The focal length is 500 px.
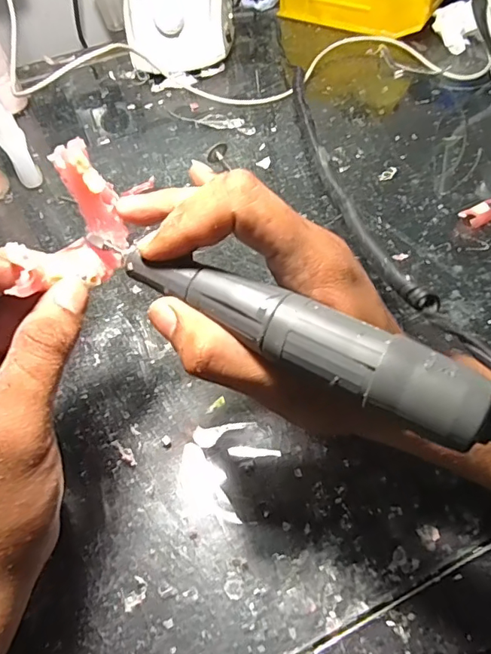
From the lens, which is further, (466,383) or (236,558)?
(236,558)

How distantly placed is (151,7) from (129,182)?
194 millimetres

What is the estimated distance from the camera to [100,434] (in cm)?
29.5

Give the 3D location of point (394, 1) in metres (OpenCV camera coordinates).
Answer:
(0.152, -0.331, 0.480)

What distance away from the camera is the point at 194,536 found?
26.3cm

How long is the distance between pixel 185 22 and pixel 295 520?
45.3 cm

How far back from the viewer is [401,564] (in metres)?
0.251

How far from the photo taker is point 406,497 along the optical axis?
0.875 feet

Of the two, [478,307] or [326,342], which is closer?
[326,342]

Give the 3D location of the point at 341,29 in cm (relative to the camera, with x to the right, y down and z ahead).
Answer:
(10.7, -33.1, 52.8)

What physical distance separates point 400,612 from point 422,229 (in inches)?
9.65

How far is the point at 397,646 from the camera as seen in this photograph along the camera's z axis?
0.233m

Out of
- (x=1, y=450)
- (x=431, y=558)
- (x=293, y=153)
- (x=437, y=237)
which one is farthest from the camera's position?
(x=293, y=153)

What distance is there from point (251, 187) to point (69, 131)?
0.362 meters

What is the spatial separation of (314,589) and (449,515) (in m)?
0.077

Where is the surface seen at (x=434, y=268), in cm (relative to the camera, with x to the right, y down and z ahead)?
(13.1, -4.1, 34.3)

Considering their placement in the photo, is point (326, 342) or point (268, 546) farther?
point (268, 546)

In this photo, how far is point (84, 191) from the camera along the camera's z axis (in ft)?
0.697

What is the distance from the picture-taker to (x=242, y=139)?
1.435 ft

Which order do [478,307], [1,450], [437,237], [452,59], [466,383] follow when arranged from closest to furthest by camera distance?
[466,383], [1,450], [478,307], [437,237], [452,59]

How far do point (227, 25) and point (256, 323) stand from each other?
0.445 meters

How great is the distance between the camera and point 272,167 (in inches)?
16.32

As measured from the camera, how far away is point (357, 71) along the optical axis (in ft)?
1.598
